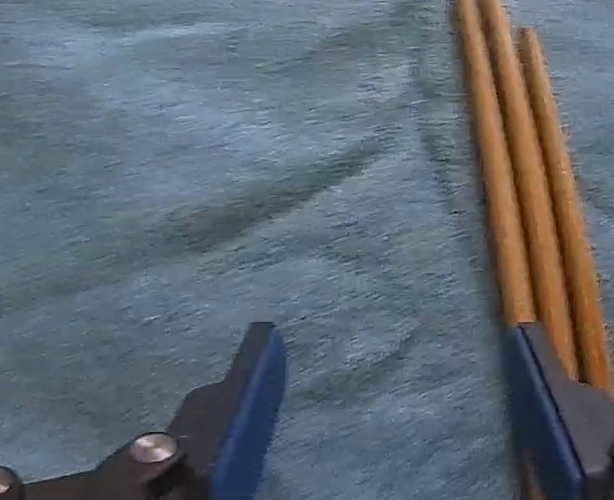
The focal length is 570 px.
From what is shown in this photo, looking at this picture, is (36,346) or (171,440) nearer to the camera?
(171,440)

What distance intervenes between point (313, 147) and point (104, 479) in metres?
0.104

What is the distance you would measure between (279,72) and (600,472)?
0.131 m

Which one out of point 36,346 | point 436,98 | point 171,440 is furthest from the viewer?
point 436,98

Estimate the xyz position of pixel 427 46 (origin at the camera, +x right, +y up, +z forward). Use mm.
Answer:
(35, 61, 162)

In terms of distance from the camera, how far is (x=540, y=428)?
3.61 inches

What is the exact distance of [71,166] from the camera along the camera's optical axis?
14.9 cm

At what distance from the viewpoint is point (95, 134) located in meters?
0.151

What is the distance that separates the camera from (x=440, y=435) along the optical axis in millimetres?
138

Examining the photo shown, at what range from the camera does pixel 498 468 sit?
136mm

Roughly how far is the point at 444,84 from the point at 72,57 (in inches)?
4.44

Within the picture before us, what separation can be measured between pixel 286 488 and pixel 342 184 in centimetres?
8.0

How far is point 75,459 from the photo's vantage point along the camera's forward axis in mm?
132

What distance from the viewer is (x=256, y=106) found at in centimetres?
15.6

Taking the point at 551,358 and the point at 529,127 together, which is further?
the point at 529,127

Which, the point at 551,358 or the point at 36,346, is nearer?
the point at 551,358

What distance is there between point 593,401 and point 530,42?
11.9 cm

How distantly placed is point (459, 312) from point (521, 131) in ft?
0.180

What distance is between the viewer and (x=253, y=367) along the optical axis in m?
0.105

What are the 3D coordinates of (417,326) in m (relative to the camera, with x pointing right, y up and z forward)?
(0.028, -0.020, 0.145)

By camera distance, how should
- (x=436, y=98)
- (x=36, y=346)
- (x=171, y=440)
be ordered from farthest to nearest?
(x=436, y=98)
(x=36, y=346)
(x=171, y=440)

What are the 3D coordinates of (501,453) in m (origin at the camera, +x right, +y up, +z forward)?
(0.049, -0.054, 0.137)

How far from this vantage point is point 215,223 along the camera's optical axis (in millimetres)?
148
